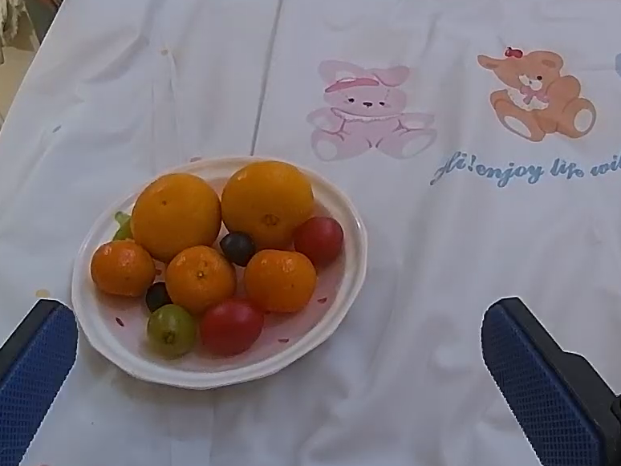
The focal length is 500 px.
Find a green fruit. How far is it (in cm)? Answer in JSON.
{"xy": [171, 330], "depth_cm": 26.9}
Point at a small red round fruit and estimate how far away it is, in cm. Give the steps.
Position in the image: (229, 326)
Endpoints: (211, 307), (249, 346)
Span in the image = √((249 − 211)² + (346 − 307)²) = 54 px
Physical span ≈ 3.2 cm
Depth = focal length × physical span ÷ span in the image = 500 × 3.2 ÷ 54 = 29.6 cm
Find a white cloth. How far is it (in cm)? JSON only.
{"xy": [389, 438], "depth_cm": 22.2}
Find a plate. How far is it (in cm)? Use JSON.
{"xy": [113, 326], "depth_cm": 29.0}
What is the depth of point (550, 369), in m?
0.076
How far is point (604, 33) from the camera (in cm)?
45.3
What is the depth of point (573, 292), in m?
0.255
